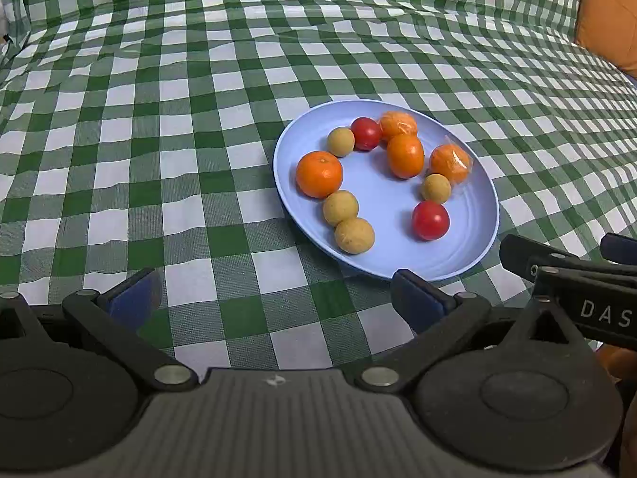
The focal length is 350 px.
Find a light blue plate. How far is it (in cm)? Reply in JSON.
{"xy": [387, 198], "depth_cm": 29.2}
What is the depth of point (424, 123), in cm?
33.5
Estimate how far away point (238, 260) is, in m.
0.244
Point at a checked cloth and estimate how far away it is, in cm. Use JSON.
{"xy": [181, 12], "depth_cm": 48.9}
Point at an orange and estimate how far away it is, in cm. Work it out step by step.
Location: (318, 170)
Edges: (319, 150), (319, 198)
Span in pixels = 198 - 150 = 48 px
Real span: about 3.8 cm
Distance = focal length * real span / span in pixels = 350 * 3.8 / 48 = 27.7 cm
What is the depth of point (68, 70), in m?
0.375
